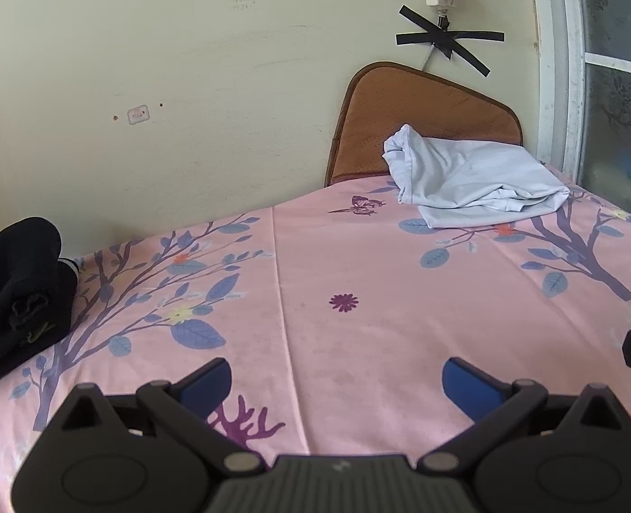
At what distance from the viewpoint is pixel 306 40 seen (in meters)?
0.416

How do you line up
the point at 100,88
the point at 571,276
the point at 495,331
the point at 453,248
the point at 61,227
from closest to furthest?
1. the point at 495,331
2. the point at 571,276
3. the point at 453,248
4. the point at 100,88
5. the point at 61,227

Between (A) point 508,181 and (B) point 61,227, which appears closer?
(A) point 508,181

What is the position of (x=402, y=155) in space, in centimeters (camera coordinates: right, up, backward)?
(12.6, 15.1, -47.0)

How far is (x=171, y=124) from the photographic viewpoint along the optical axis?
0.435m

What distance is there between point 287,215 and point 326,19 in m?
0.303

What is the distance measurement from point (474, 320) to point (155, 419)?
0.242 m

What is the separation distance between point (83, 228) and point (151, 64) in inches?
11.20

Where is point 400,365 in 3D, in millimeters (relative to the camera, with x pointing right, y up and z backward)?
(60, -77, -225)

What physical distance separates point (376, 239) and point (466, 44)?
15.99 inches

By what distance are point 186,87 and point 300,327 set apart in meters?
0.374

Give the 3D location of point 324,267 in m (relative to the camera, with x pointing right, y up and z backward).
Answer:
(0.009, -0.012, -0.348)

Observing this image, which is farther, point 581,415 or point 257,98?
point 257,98

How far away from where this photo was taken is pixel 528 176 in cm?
37.4

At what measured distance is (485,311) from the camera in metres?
0.250

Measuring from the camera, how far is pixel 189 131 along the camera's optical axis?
0.448 m

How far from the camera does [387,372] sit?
0.222 m

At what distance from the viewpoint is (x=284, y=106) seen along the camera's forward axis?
1.514 feet

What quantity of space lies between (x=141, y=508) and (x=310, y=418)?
0.582ft

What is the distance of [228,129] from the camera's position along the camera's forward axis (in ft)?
1.511

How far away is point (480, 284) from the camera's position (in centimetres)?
27.8

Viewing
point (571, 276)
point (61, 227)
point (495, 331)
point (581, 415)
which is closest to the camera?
point (581, 415)
